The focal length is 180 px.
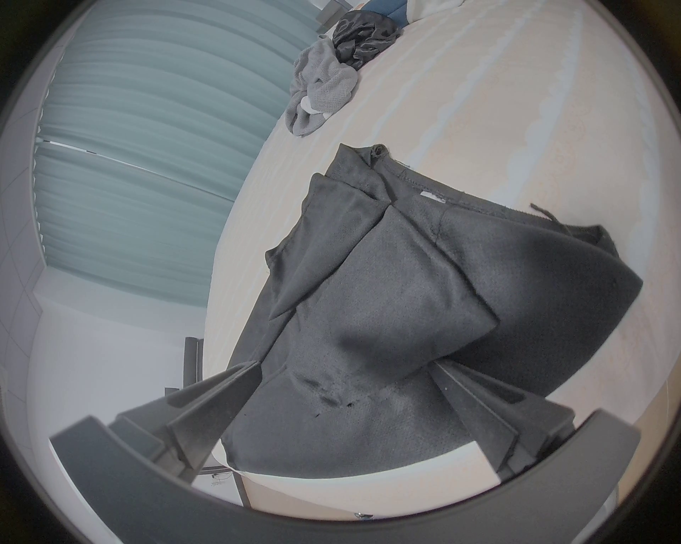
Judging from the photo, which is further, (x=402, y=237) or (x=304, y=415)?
(x=304, y=415)

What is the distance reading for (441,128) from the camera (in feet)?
0.356

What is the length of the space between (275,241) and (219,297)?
1.715 feet

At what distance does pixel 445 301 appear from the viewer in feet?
0.257

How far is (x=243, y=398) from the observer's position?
0.070 m

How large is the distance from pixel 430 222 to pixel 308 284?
114 mm

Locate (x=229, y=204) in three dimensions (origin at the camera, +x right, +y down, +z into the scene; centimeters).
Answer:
(-98.1, -60.6, 142.2)

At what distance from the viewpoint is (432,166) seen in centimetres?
11.1

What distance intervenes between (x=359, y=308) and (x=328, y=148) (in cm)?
23.9

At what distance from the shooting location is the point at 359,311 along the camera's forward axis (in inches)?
4.26

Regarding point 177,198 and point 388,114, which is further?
point 177,198

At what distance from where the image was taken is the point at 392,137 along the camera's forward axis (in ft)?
0.477

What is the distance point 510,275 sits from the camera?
6.2 centimetres

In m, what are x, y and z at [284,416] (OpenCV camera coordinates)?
(-0.057, 0.147, 0.155)

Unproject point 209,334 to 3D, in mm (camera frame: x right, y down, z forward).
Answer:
(-578, 272, 683)

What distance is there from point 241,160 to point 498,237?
66.09 inches

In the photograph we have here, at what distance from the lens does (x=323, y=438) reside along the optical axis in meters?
0.112

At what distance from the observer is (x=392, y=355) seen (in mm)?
91

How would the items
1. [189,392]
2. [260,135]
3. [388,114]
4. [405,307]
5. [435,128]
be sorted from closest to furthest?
1. [189,392]
2. [405,307]
3. [435,128]
4. [388,114]
5. [260,135]

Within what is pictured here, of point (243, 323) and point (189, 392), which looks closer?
point (189, 392)

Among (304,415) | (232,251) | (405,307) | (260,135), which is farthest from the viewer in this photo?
(260,135)

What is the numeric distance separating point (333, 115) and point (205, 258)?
2.022m

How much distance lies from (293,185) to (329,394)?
304mm
